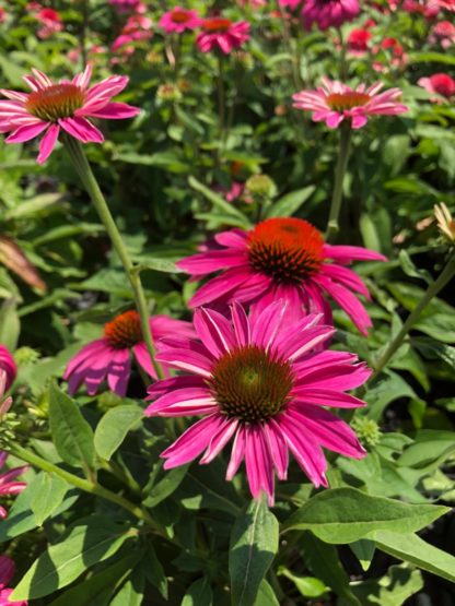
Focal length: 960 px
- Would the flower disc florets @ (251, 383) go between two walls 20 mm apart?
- No
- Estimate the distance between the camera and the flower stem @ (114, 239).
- About 423 mm
